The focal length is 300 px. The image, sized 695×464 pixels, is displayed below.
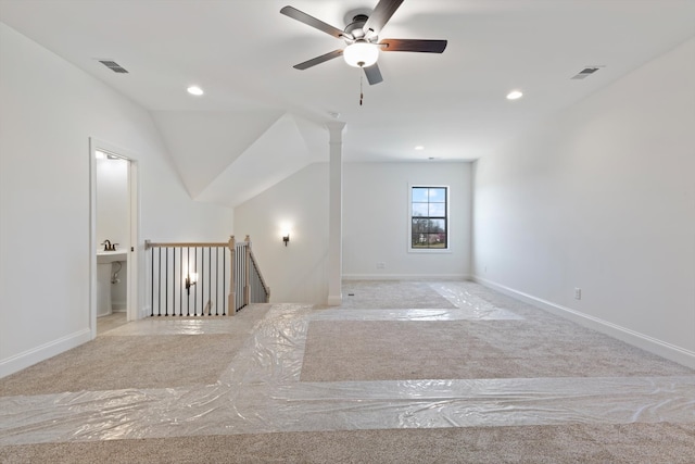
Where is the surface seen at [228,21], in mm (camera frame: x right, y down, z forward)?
(-926, -1641, 2361)

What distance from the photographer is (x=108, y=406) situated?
1.99 metres

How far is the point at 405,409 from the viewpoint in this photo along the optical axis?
1976mm

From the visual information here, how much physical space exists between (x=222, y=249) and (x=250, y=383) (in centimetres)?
497

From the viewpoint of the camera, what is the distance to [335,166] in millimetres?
4668

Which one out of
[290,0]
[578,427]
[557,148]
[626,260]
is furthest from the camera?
[557,148]

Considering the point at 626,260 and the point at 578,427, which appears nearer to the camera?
the point at 578,427

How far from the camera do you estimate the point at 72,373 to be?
2.48 meters

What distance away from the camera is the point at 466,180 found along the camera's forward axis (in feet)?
23.7

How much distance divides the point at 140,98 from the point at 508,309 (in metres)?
5.79

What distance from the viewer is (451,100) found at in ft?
12.4

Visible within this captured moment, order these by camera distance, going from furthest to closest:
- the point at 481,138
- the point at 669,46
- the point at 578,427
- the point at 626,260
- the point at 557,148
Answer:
the point at 481,138
the point at 557,148
the point at 626,260
the point at 669,46
the point at 578,427

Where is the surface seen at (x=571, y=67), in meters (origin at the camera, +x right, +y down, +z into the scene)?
(2.23, -1.63, 3.01)

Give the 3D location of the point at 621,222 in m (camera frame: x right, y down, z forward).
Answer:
(2.92, -0.10, 3.23)

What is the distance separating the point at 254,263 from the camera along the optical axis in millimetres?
5371

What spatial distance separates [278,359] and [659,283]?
143 inches

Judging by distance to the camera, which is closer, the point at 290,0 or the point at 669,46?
the point at 290,0

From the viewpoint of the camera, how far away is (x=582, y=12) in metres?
2.24

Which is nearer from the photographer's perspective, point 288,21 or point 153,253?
point 288,21

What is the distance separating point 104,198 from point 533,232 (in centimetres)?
659

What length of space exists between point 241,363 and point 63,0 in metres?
3.05

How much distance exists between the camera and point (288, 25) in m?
2.41

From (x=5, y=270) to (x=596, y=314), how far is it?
583 cm
